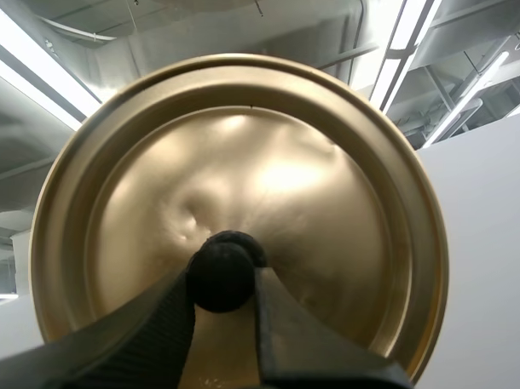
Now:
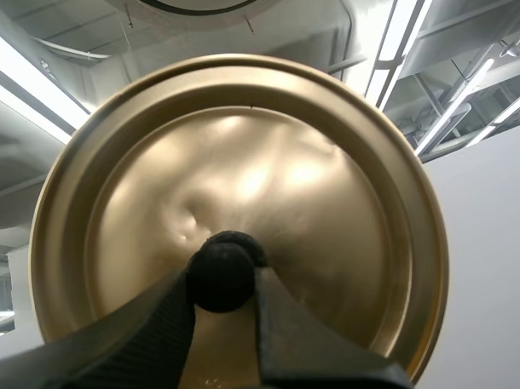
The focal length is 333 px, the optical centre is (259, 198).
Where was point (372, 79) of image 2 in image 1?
[382, 69]
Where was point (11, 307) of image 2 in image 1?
[15, 291]
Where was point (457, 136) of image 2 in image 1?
[465, 131]
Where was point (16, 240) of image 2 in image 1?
[20, 224]
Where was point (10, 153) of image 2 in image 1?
[14, 134]
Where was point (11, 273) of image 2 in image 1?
[15, 257]
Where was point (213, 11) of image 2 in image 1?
out of view
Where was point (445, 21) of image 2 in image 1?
[461, 10]
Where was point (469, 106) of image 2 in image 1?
[480, 102]
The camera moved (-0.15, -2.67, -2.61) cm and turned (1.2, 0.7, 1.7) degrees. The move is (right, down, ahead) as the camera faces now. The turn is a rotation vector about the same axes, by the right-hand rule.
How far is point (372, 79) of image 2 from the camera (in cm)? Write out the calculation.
Match in image 1: (382, 69)
Lens distortion: small
Without the rotation = (382, 69) rotated by (-1.2, -0.7, -1.7) degrees = (373, 74)
Shift in y = 74 - 79 = -5 px, too small to triangulate
Depth: about 220.0 cm
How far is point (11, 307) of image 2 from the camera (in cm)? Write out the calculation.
Match in image 1: (15, 291)
Lens distortion: small
Without the rotation = (15, 291) rotated by (-1.2, -0.7, -1.7) degrees = (10, 307)
Shift in x = 10 - 11 = -1 px, too small to triangulate
Depth: about 401.3 cm
